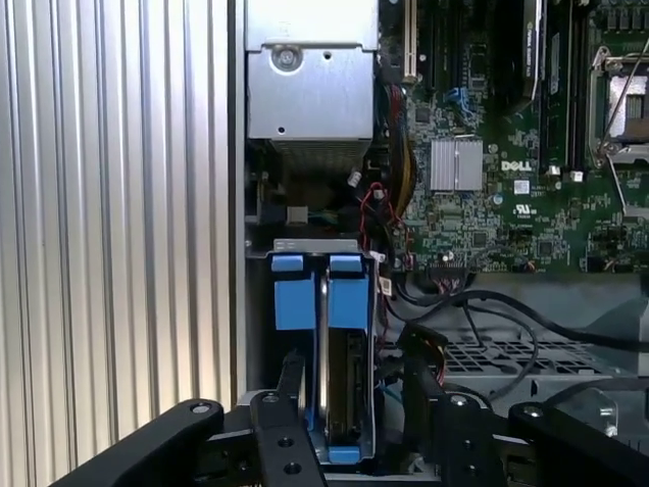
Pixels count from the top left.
is the camera less than 40 centimeters away from the disk at column 349, row 391
(Y/N)
=> Y
Say the depth of the spot at pixel column 621, row 46. Round it.
=> 35 centimeters
Depth estimate for the spot at pixel column 232, row 103, please. Round it.
=> 20 centimeters
Say the depth of the spot at pixel column 193, row 265. Round it.
=> 36 centimeters
If you measured from the camera, how much farther would the spot at pixel column 213, row 214 be than the spot at pixel column 279, row 275? Round it.
=> 15 centimeters
